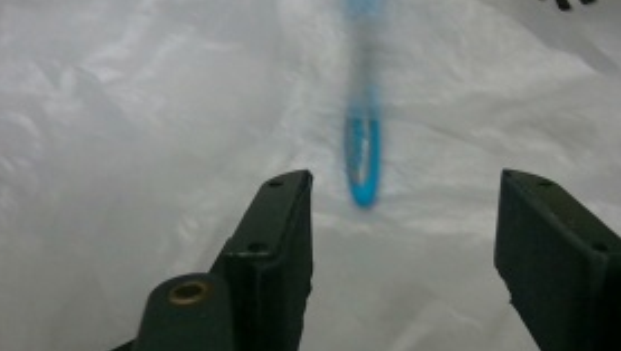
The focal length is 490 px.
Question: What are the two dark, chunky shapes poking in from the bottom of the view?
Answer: They look like the jaws of the gripper that the camera is mounted on.

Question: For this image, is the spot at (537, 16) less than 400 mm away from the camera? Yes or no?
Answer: yes

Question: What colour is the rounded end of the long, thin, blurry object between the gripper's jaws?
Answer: The rounded end is bright blue.

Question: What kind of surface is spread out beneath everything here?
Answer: A wrinkled, whitish sheet

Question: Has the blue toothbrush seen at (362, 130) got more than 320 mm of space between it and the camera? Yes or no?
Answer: no

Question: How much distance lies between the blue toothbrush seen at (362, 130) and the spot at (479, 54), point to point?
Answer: 61 mm

